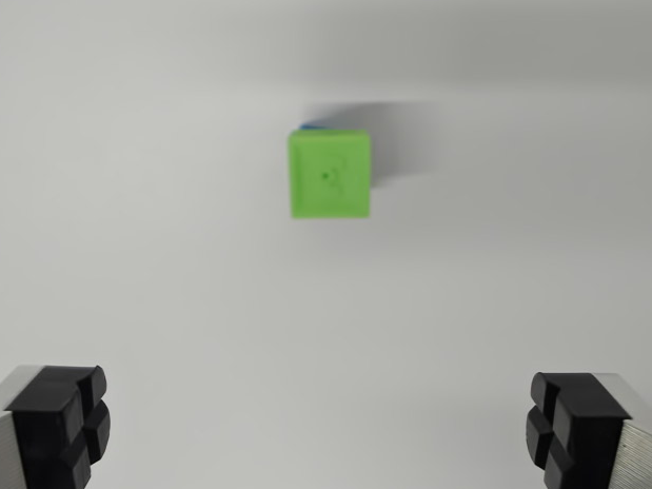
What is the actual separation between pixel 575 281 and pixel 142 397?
42.2 cm

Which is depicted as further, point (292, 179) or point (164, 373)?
point (164, 373)

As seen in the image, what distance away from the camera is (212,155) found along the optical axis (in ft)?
1.495

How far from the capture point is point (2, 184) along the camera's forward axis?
0.466 m

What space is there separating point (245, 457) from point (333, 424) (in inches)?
3.80

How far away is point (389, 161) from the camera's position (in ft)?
1.490

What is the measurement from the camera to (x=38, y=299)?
497 millimetres

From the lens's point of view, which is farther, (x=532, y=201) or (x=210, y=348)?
(x=210, y=348)

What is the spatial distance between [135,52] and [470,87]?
0.272 metres

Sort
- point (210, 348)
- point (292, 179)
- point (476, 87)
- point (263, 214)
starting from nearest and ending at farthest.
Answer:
1. point (292, 179)
2. point (476, 87)
3. point (263, 214)
4. point (210, 348)

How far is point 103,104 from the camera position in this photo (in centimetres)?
44.5

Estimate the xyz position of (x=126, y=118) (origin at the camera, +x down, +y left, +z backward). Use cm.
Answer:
(-10.5, 16.6, -44.8)

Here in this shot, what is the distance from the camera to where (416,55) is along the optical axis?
429mm

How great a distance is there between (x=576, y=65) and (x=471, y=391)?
0.999 feet

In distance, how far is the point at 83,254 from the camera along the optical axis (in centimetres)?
48.3

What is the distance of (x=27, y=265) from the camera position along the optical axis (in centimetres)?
48.7

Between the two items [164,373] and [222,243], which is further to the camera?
[164,373]

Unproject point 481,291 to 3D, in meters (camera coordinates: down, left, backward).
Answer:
(0.043, -0.142, -0.486)

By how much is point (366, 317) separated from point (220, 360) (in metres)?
0.145

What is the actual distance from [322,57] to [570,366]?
1.189 ft

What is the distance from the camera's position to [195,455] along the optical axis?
1.780 ft

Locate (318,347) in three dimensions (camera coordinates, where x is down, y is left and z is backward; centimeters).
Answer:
(9.7, 0.7, -50.6)

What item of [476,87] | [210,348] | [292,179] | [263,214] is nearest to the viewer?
[292,179]
